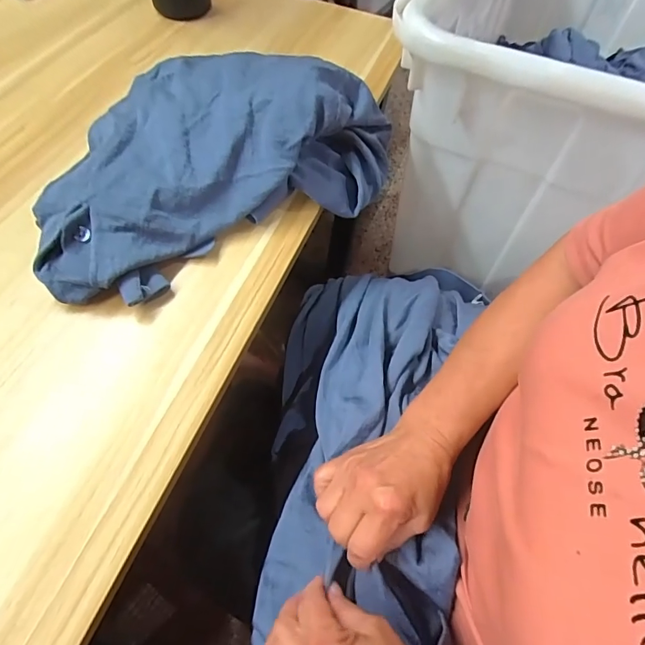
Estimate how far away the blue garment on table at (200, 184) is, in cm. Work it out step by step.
Endpoints: (32, 267), (390, 124)
Physical size ≈ 38.6 cm
Size in pixels = √((390 − 32)² + (267 − 124)²) = 386 px
Focal length ≈ 420 px
Depth = focal length × physical size ÷ size in pixels = 420 × 38.6 ÷ 386 = 42.0 cm
